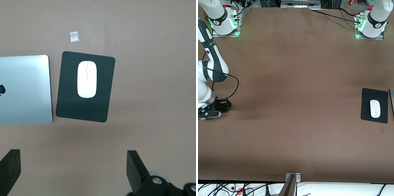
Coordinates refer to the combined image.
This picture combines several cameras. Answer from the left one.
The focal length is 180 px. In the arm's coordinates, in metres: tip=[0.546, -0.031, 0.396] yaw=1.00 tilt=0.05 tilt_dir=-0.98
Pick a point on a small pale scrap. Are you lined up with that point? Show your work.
Small pale scrap: at (74, 37)
Going straight down, the gripper lands at: (84, 88)
Gap right in the picture ≈ -0.028 m
Gap up in the picture ≈ 0.155 m
Picture right, in the arm's axes = (cos(yaw), sin(yaw)) = (cos(1.00), sin(1.00)) = (0.540, 0.841)
Picture up, in the arm's axes = (-sin(yaw), cos(yaw)) = (-0.841, 0.540)
Move = gap right × picture right + gap up × picture up = -0.028 × (0.540, 0.841) + 0.155 × (-0.841, 0.540) = (-0.145, 0.060) m
New position = tip + move = (0.546, -0.031) + (-0.145, 0.060) = (0.401, 0.029) m
Distance to move = √((-0.145)² + 0.060²) = 0.157 m
Lined up (within 0.02 m)? 0.157 ≥ 0.02, so no
